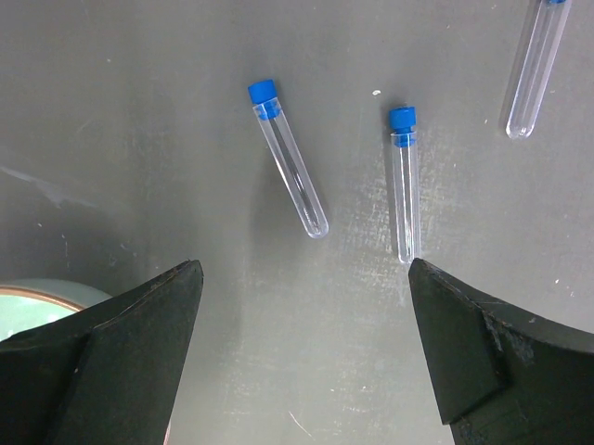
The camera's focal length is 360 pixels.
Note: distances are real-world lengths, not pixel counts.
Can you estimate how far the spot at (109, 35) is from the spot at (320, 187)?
Around 124 millimeters.
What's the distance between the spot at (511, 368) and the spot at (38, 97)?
Around 214 millimeters.
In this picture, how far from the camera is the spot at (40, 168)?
Around 180 millimeters.
